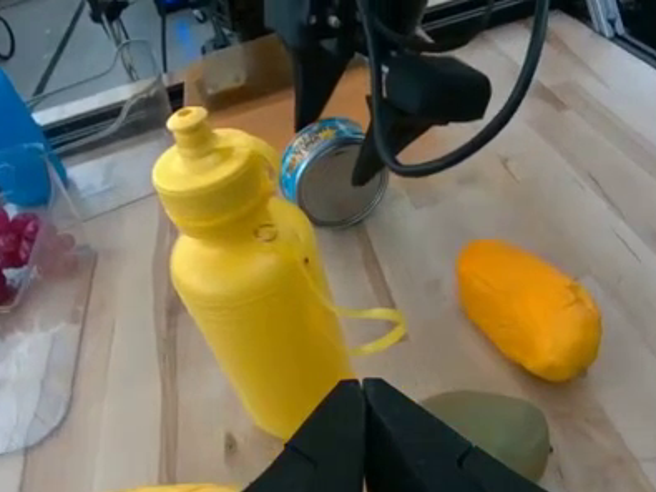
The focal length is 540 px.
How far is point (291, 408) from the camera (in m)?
0.30
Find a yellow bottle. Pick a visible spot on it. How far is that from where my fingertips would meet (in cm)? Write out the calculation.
Where the fingertips would meet: pixel (363, 398), depth ≈ 11.0 cm
Yellow bottle: pixel (243, 273), depth ≈ 23.6 cm
Forward = object depth - fingertip depth = 23.6 - 11.0 = 12.6 cm
Right of the fingertips ≈ -4.1 cm
Down from the fingertips ≈ -3.3 cm
Distance = √(forward² + right² + down²) = √(12.6² + (-4.1)² + (-3.3)²) = 13.7 cm
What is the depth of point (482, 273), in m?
0.33
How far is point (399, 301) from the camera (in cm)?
38.7
